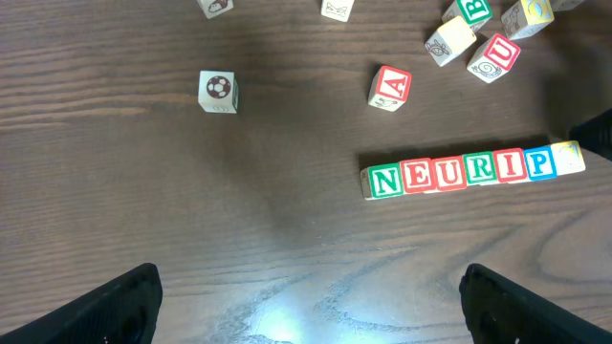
Projected onto the approach axis, the distance from the fingertips to the cube @ (217, 95) comes to 0.204 m.
The lateral shift required before the jaws line up with the cube @ (217, 95) is 0.080 m left.
